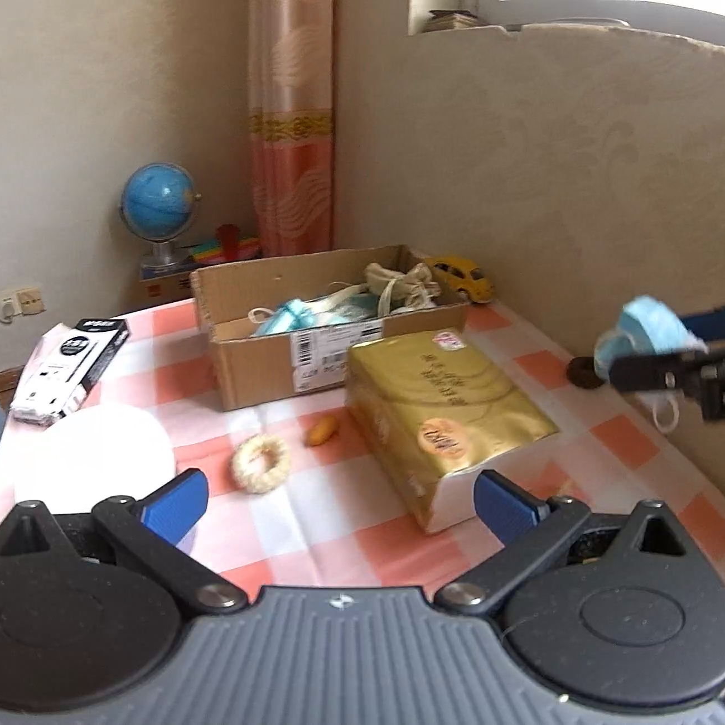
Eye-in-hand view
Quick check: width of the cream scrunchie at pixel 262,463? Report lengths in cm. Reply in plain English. The real width of the cream scrunchie at pixel 262,463 is roughly 4.1 cm.
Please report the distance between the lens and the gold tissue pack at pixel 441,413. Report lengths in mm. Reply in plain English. The z-distance from the camera to the gold tissue pack at pixel 441,413 is 243 mm.
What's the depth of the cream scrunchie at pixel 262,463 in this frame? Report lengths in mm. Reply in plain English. The depth of the cream scrunchie at pixel 262,463 is 280 mm.
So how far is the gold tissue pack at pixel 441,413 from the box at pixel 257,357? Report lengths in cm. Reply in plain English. Measured in 3D, the distance from the gold tissue pack at pixel 441,413 to the box at pixel 257,357 is 14.0 cm.
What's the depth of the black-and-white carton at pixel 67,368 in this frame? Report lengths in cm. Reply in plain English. In this image, the depth of the black-and-white carton at pixel 67,368 is roughly 33.8 cm.
